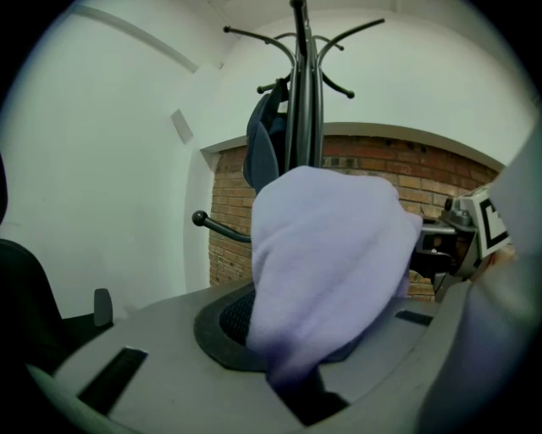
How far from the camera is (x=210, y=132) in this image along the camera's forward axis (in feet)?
2.24

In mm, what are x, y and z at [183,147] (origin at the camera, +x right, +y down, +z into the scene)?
(-623, -477, 724)

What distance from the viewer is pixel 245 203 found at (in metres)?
0.73

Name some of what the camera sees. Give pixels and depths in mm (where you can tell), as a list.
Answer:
- cloth (326, 255)
- dark garment (263, 140): 142 mm

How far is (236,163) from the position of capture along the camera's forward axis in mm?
769

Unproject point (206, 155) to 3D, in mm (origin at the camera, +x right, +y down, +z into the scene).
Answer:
(-465, -425, 788)

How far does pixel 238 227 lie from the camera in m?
0.76

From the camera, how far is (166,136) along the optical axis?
61.4 cm

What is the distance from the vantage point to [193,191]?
2.478ft

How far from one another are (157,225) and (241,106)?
2.857 ft

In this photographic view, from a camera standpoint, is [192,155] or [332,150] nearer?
[332,150]

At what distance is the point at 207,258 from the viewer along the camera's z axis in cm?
88.1

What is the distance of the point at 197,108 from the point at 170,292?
4.269 ft

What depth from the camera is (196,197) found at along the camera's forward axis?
77.8cm

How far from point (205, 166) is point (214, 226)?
835 mm

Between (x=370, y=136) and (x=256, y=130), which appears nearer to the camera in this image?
(x=256, y=130)

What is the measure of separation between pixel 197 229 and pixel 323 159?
87.1 cm

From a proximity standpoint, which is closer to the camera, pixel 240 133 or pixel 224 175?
pixel 240 133
